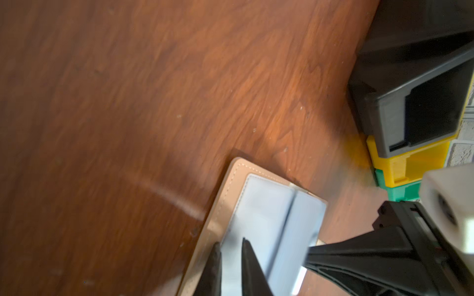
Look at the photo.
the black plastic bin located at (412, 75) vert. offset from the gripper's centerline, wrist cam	up 3 inches
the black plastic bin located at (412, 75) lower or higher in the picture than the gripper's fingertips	higher
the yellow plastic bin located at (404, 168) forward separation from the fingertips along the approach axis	6 inches
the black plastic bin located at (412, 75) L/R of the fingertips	right
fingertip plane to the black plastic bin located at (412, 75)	3 inches
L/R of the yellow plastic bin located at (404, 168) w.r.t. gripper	right
